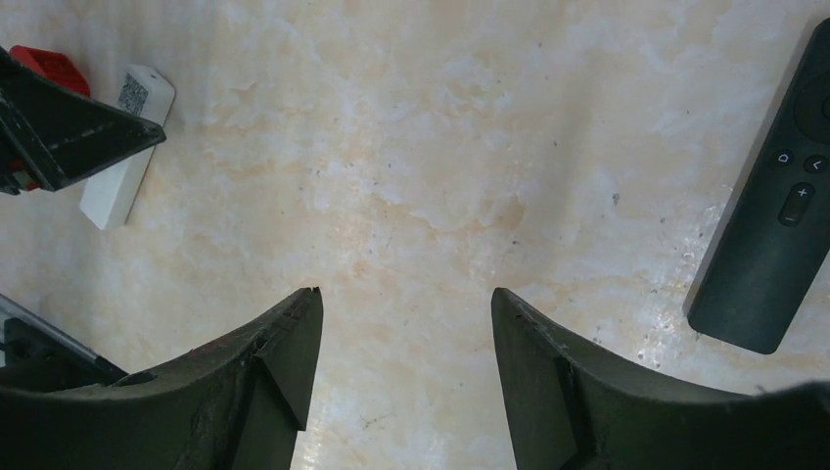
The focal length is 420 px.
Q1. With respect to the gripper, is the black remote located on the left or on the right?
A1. right

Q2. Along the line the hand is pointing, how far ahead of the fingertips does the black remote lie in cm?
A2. 4.0

